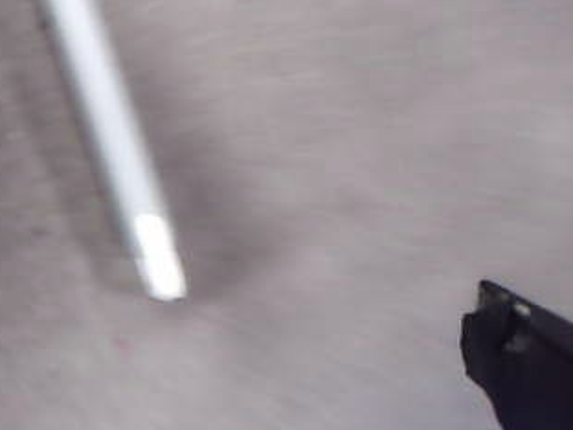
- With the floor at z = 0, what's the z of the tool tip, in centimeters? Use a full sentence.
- The fingertips are 12.6 cm off the floor.
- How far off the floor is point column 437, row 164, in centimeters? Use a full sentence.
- Relative to the floor, the height of point column 437, row 164 is 0.0 cm.
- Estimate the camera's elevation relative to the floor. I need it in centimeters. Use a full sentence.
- The lens's height over the floor is 25.7 cm.
